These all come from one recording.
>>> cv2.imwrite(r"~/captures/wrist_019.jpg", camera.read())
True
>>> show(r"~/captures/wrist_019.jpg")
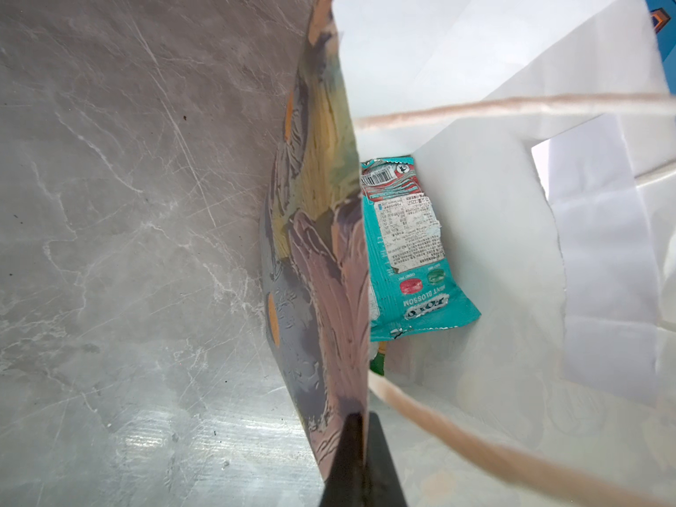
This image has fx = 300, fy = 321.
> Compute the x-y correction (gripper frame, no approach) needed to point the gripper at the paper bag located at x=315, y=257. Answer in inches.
Left: 0.7 inches, then up: 1.6 inches.
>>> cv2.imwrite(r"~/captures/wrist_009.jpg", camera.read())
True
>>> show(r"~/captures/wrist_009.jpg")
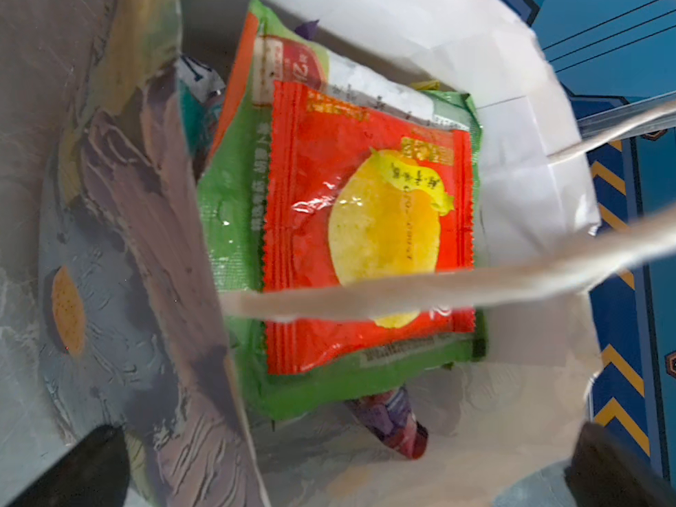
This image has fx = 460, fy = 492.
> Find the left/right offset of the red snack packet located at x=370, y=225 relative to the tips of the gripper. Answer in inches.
Right: 0.2 inches.
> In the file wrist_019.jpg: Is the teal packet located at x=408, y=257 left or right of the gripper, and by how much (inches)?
Right: 1.5 inches.
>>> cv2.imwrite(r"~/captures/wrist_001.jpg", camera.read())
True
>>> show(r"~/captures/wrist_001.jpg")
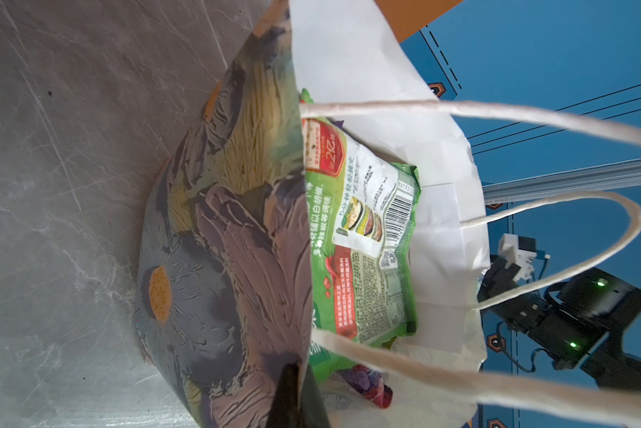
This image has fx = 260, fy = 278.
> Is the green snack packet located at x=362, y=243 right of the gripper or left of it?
Right.
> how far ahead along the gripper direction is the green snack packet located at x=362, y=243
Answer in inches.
3.4 inches.
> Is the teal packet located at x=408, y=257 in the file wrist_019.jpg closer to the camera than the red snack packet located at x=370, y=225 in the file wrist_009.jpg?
No.
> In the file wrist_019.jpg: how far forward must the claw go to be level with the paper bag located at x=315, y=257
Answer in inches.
1.3 inches.
